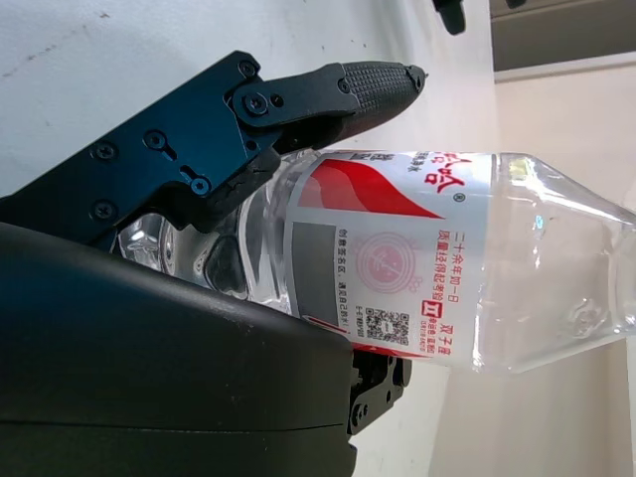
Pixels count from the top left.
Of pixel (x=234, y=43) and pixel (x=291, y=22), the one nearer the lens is pixel (x=234, y=43).
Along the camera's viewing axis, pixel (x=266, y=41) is 17.9 centimeters out.
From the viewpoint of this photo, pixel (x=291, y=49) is 19.4 centimeters away.
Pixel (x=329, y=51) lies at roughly 22.1 centimeters from the camera.
